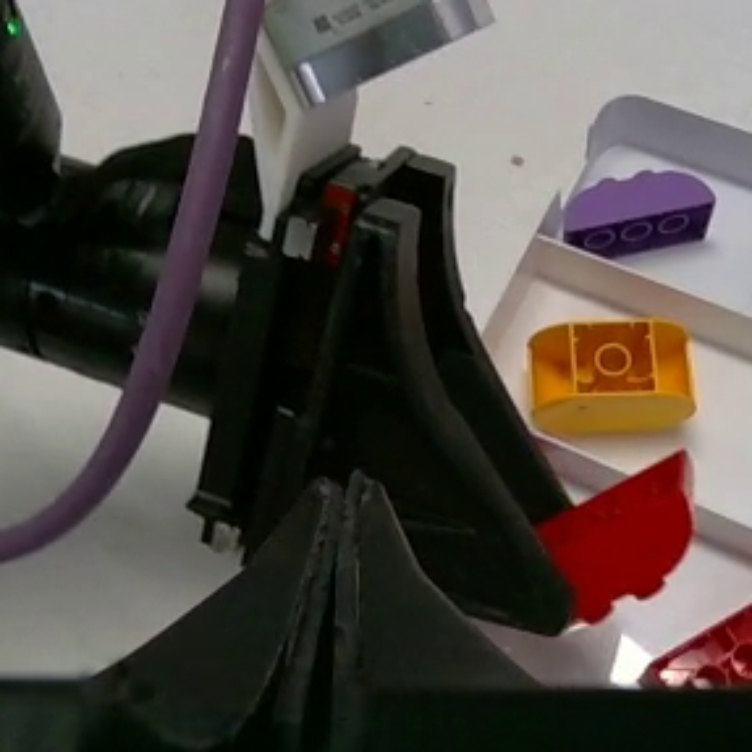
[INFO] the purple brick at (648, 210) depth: 0.424 metres.
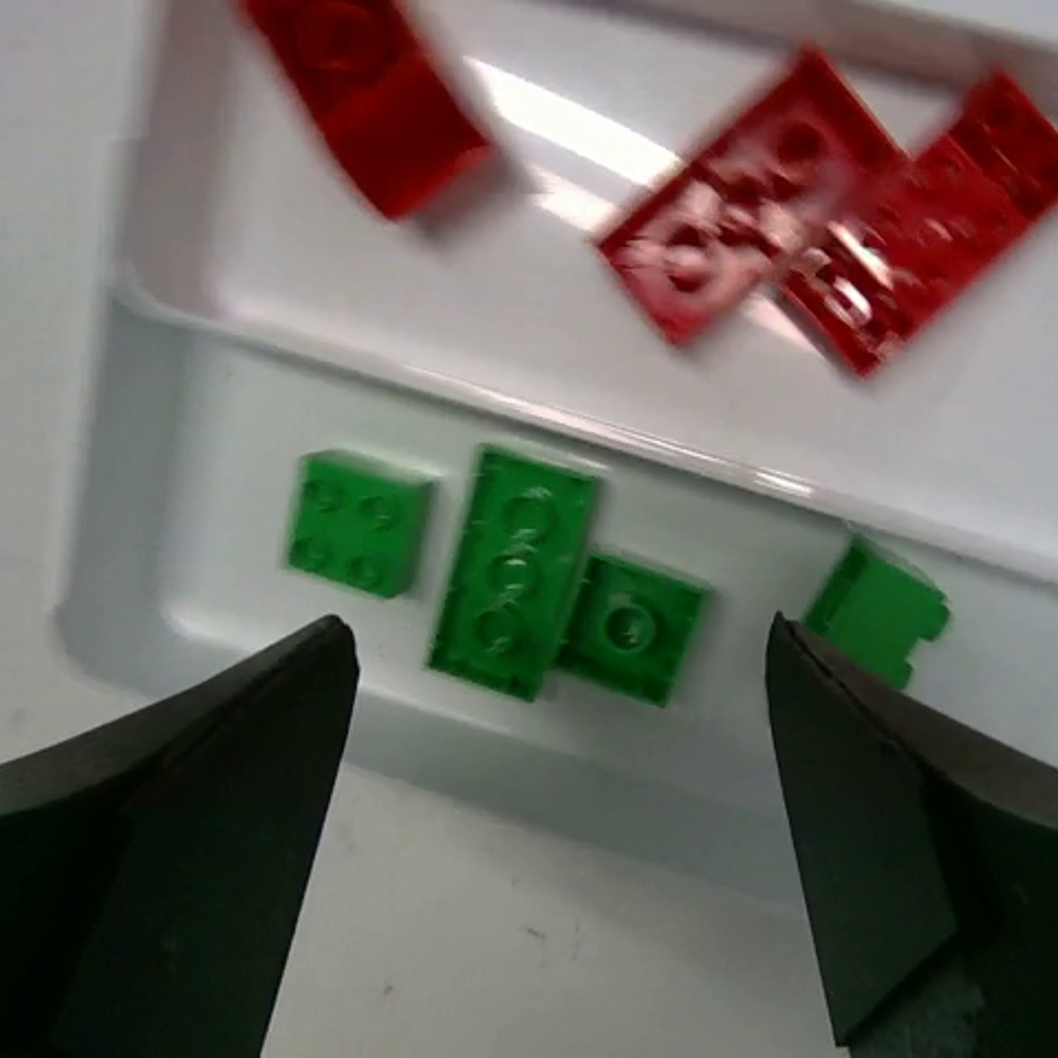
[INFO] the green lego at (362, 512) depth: 0.223 metres.
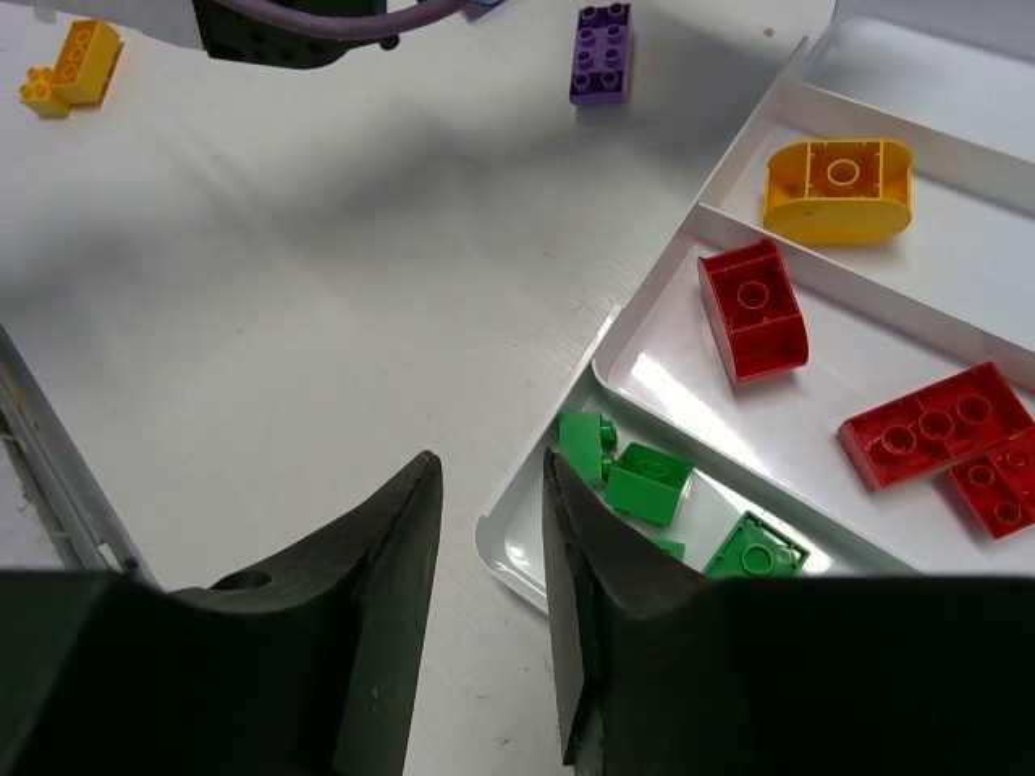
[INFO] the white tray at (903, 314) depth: 0.291 metres.
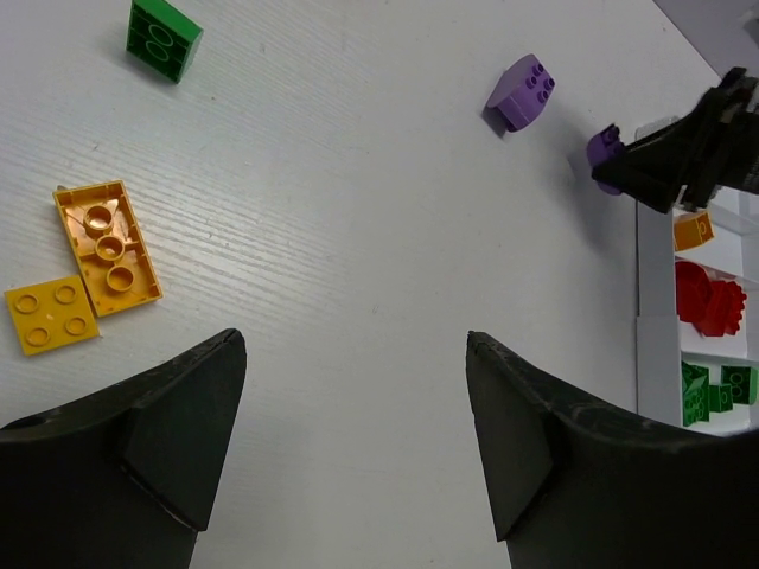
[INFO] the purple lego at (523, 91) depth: 0.378 metres.
